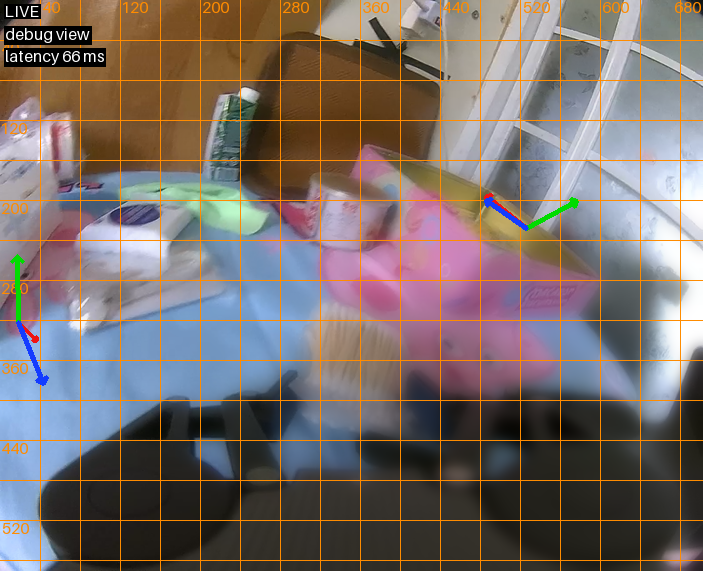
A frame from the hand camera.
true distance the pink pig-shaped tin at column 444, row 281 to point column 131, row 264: 23.6 cm
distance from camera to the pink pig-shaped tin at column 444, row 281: 26.9 cm
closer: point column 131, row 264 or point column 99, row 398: point column 99, row 398
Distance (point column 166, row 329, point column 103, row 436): 7.1 cm
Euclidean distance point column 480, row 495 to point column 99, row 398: 14.9 cm
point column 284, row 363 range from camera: 16.7 cm
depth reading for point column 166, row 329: 15.4 cm
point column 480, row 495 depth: 5.6 cm
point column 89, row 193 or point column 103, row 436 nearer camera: point column 103, row 436
